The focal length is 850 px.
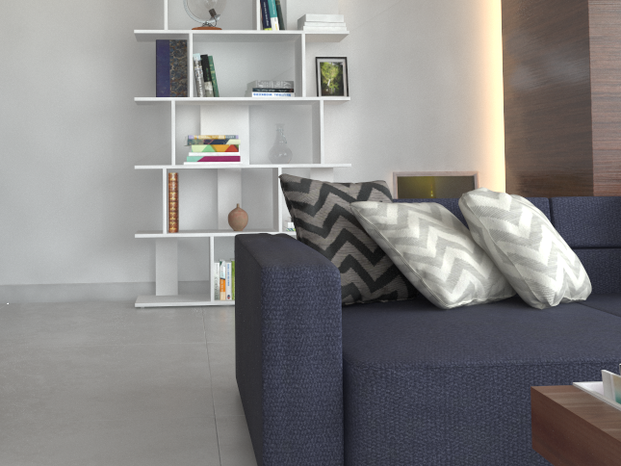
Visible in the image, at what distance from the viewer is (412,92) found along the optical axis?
490 cm

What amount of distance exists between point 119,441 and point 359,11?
3.23m

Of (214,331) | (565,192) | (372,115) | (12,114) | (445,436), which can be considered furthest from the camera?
(372,115)

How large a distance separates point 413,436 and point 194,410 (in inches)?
36.3

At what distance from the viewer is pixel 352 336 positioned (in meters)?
2.06

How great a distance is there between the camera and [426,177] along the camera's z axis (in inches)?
194

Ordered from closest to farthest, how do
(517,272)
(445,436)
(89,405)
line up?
(445,436)
(517,272)
(89,405)

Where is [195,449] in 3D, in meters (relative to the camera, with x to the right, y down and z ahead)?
(-0.29, 0.54, 2.21)

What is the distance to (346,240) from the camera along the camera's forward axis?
2480 millimetres

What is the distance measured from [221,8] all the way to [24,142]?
1322mm

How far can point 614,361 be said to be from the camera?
188 centimetres

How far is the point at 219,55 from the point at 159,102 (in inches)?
19.0

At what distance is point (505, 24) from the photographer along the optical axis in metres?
4.76

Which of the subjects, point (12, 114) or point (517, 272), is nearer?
point (517, 272)

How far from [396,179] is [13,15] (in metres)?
2.34

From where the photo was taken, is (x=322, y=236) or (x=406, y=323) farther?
(x=322, y=236)

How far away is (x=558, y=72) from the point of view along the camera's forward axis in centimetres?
413

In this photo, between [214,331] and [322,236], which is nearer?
[322,236]

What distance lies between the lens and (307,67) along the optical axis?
15.7 feet

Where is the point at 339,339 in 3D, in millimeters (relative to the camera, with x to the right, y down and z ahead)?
(60, 223, 1850)

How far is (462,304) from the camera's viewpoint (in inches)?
93.4

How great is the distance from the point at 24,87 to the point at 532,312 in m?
3.28

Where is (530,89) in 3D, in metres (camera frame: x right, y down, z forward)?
(1.15, -0.76, 4.48)
